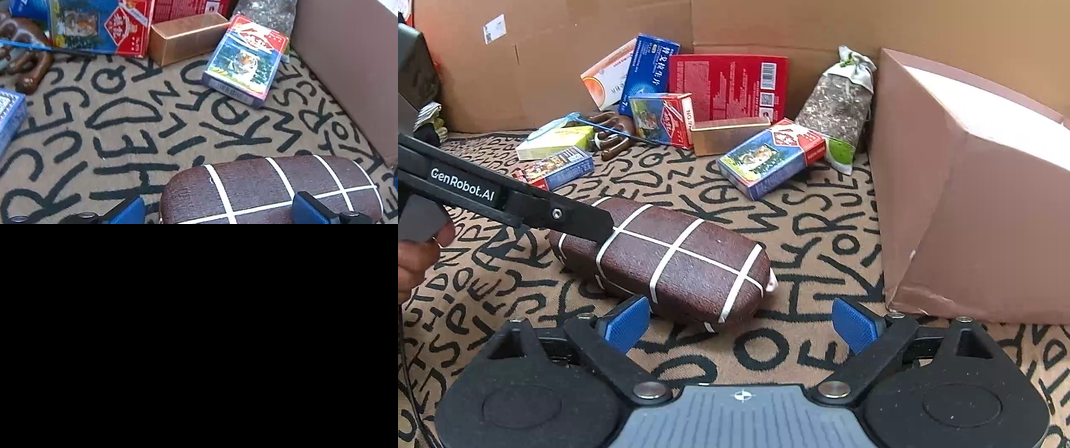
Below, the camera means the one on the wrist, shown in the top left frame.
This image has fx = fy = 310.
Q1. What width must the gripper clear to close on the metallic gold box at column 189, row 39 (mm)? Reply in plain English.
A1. The breadth of the metallic gold box at column 189, row 39 is about 38 millimeters.

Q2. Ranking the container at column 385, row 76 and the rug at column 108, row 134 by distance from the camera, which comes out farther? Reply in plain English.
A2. Of the container at column 385, row 76 and the rug at column 108, row 134, the more remote from the camera is the container.

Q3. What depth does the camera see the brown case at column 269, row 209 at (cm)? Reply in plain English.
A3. Looking through the camera, the brown case at column 269, row 209 is about 14.6 centimeters away.

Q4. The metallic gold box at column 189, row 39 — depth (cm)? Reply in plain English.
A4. The metallic gold box at column 189, row 39 is at a depth of 26.3 centimeters.

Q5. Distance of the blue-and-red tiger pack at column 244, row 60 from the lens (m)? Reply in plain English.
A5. The blue-and-red tiger pack at column 244, row 60 is at a depth of 0.277 meters.

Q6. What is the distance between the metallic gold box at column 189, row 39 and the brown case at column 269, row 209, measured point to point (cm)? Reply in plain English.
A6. Measured in 3D, the distance from the metallic gold box at column 189, row 39 to the brown case at column 269, row 209 is 17.3 centimeters.

